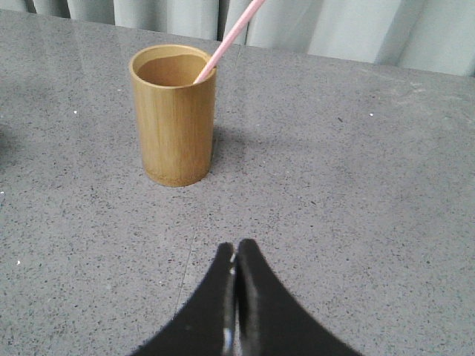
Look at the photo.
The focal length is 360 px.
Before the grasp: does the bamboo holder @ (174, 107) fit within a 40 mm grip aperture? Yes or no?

no

